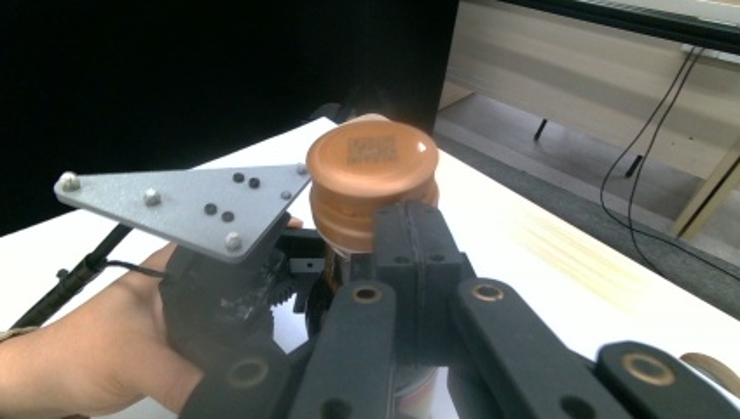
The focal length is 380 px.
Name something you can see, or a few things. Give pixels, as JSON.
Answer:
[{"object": "cap", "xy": [374, 161]}]

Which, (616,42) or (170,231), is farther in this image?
(616,42)

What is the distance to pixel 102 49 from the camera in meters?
0.980

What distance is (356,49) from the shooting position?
54.95 inches

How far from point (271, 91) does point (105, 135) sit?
20.33 inches

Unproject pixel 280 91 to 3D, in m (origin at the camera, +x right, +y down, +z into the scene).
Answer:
(-0.312, -0.411, 1.326)

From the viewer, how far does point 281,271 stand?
193 mm

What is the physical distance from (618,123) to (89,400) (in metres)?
1.508

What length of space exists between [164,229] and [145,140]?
48.54 inches

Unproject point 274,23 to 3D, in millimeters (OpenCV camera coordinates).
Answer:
(-297, -584, 1189)

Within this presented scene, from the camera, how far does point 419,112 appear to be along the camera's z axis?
158.0 centimetres

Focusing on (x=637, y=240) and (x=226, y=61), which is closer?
(x=226, y=61)

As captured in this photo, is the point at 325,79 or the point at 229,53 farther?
the point at 325,79

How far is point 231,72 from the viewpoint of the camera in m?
1.196

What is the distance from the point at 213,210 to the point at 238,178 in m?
0.018

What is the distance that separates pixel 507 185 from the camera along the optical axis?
158.6cm

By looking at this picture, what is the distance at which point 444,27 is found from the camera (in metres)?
1.325

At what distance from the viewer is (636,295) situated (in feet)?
1.255
